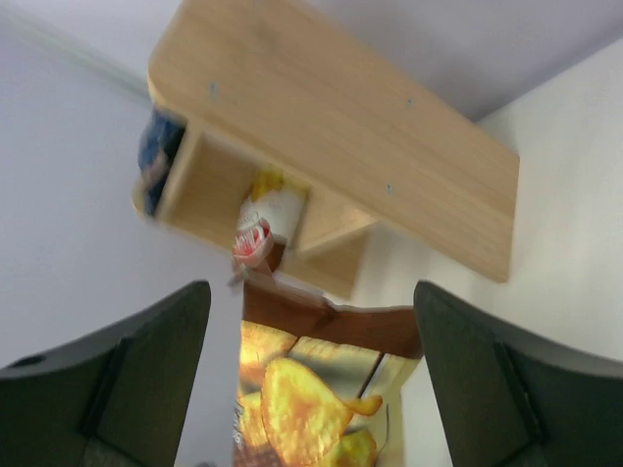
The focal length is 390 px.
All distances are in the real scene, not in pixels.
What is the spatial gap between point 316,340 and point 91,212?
0.70 meters

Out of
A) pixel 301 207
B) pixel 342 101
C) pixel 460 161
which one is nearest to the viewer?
pixel 342 101

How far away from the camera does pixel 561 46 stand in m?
0.54

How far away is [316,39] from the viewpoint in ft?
1.37

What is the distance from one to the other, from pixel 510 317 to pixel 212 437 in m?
0.67

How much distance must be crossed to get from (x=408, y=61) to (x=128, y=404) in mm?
676

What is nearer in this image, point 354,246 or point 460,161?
point 460,161

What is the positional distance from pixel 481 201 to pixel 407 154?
0.13 meters

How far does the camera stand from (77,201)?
2.543 ft

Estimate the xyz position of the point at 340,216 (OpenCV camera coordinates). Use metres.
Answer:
(0.037, -0.022, 0.486)

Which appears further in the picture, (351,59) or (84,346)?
(351,59)

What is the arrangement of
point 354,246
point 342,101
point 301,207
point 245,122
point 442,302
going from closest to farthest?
1. point 442,302
2. point 245,122
3. point 342,101
4. point 301,207
5. point 354,246

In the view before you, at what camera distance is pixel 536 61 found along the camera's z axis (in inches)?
22.62

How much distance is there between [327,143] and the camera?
1.310 ft

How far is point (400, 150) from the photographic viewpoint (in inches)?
17.55

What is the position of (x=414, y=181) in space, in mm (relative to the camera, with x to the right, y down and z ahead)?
(120, -60, 447)

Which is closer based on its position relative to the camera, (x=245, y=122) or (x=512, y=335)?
(x=512, y=335)

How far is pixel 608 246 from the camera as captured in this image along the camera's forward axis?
0.40m

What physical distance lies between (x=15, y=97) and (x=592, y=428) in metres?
0.99

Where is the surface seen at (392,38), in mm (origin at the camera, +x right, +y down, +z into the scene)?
(130, -310, 610)

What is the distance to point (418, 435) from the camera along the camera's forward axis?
502mm

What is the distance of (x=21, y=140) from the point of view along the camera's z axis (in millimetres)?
750

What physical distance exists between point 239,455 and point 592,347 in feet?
1.13
